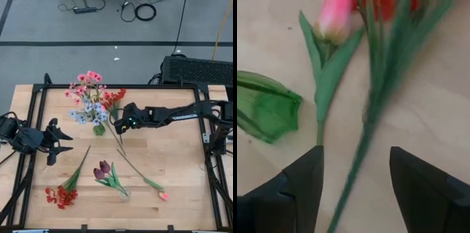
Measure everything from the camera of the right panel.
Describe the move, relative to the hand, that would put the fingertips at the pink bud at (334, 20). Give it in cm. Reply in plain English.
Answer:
1.5 centimeters left, 7.2 centimeters up and 11.0 centimeters forward to get there.
